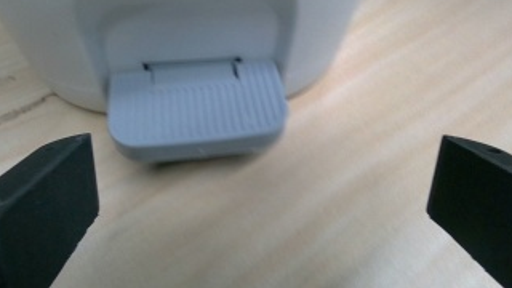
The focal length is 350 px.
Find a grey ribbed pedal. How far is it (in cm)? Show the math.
Pixel: (200, 109)
Edge pixels: (110, 115), (285, 104)
Apparent span = √((285 - 110)² + (115 - 104)²) = 175 px
True span ≈ 6.6 cm
Distance from the camera = focal length · true span / apparent span = 350 · 6.6 / 175 = 13.2 cm
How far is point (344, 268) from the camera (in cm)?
12.9
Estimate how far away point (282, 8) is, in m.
0.122
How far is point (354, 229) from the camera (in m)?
0.138
